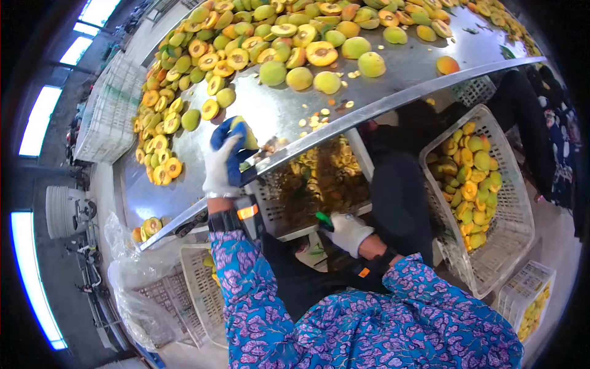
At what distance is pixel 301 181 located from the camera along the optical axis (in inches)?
27.93

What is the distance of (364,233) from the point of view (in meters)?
0.352

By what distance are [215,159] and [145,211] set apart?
1.861 ft

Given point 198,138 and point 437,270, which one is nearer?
point 198,138

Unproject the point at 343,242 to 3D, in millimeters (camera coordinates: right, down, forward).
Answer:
(87, 96, 366)

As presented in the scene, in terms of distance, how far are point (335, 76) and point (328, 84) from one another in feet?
0.078

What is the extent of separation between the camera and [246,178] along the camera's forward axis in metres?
0.351

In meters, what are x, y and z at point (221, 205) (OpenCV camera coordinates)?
(-0.124, 0.016, 0.286)

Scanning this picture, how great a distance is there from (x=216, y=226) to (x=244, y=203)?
6.0 centimetres

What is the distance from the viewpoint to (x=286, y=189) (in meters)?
0.728

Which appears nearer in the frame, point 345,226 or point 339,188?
point 345,226

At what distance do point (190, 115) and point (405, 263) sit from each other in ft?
2.089

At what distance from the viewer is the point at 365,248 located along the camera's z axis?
332 millimetres

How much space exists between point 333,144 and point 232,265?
1.919ft

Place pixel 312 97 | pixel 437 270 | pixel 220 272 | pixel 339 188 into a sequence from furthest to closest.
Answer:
pixel 437 270 → pixel 339 188 → pixel 312 97 → pixel 220 272

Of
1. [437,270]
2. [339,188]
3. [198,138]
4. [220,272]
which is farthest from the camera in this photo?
[437,270]

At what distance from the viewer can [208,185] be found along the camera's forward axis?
28.7 cm

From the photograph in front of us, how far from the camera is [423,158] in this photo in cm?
39.7

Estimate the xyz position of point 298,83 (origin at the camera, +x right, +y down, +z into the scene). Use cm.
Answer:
(-0.3, -23.5, 34.8)

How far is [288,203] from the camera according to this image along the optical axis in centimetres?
71.3

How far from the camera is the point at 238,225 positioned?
290mm

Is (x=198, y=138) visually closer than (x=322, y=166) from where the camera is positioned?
Yes

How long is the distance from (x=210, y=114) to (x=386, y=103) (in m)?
0.410
